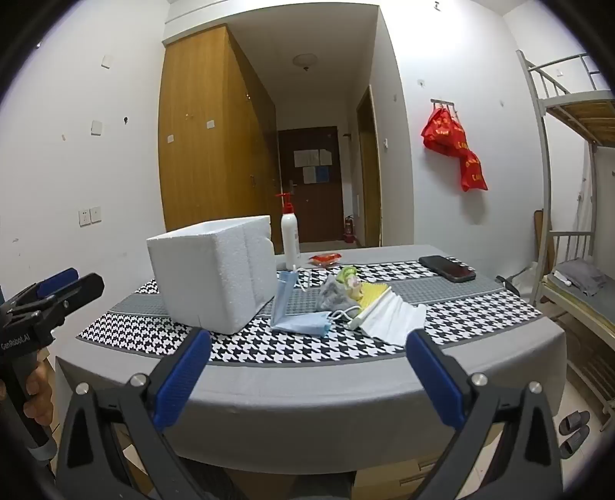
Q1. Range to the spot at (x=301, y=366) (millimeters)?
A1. about 274 mm

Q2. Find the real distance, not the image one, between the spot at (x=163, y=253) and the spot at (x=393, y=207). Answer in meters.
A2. about 1.889 m

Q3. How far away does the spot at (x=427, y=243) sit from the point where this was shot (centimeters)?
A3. about 150.7 cm

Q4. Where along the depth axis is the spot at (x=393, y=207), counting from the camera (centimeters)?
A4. about 189.1 cm

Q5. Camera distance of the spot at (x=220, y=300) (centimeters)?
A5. about 32.9 cm

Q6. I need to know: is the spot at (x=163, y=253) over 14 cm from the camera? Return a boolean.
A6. true

